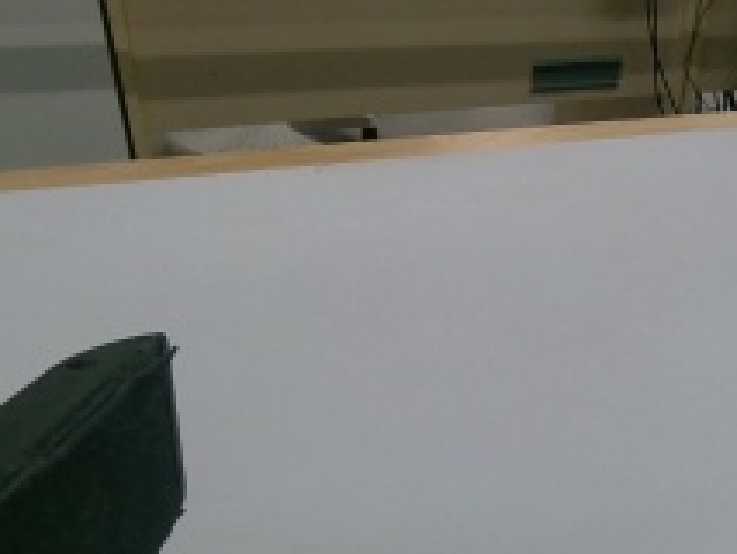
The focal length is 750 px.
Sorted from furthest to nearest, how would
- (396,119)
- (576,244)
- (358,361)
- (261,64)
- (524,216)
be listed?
(396,119), (261,64), (524,216), (576,244), (358,361)

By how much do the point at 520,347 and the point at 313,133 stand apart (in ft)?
4.29

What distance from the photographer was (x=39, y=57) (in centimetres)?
133.8

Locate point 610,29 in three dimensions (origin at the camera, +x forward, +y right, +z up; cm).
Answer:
(156.5, 51.5, 52.3)

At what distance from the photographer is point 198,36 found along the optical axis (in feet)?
4.61

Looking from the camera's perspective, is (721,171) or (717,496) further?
(721,171)

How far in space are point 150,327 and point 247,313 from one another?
0.04 m

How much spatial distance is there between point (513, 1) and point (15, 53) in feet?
2.95

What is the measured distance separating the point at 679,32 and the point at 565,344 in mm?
1563

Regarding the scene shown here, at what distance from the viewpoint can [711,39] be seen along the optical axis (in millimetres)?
1626

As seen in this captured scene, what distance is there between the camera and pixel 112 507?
79mm

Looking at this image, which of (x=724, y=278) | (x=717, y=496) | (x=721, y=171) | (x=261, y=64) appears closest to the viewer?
(x=717, y=496)

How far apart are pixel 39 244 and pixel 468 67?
1297 mm

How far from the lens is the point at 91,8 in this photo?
1324 millimetres

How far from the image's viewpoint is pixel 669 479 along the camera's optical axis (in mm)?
210

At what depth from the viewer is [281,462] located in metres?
0.23

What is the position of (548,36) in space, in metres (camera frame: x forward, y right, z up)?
(1.544, 0.375, 0.497)

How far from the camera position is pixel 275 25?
1.42 m

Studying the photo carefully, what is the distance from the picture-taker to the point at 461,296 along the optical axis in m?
0.31

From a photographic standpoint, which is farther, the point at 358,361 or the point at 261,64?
the point at 261,64

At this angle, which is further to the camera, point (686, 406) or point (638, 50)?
point (638, 50)

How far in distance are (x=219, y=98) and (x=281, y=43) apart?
15.6 cm

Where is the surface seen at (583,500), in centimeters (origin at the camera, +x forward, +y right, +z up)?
(20.5, 6.1, -6.3)
